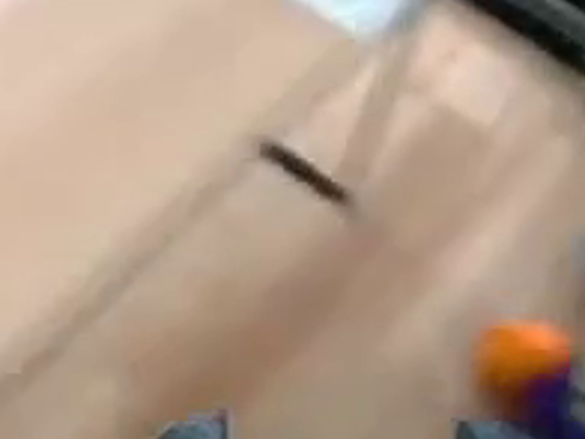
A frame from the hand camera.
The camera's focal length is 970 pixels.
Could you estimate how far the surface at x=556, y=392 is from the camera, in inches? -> 18.2 in
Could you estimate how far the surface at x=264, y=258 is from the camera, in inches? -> 19.5 in
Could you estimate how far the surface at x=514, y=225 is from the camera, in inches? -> 21.4 in
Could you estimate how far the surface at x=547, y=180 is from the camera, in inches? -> 22.4 in
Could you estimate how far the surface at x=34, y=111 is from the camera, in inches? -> 13.0 in
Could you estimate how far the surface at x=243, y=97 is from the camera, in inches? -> 13.9 in
